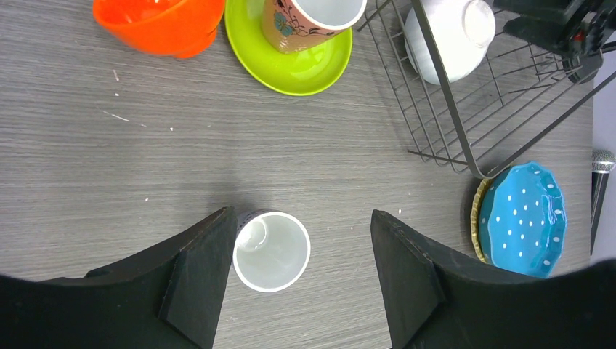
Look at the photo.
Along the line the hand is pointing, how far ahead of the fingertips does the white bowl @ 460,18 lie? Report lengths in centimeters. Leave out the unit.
29.2
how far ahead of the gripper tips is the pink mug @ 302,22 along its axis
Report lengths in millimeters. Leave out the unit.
185
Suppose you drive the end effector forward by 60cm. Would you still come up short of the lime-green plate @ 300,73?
No
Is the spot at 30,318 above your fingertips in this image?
No
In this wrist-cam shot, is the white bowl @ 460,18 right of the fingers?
Yes
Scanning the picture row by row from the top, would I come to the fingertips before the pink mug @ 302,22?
No
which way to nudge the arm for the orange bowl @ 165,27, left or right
left
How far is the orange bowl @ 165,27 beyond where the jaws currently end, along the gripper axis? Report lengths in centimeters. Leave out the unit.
15.4
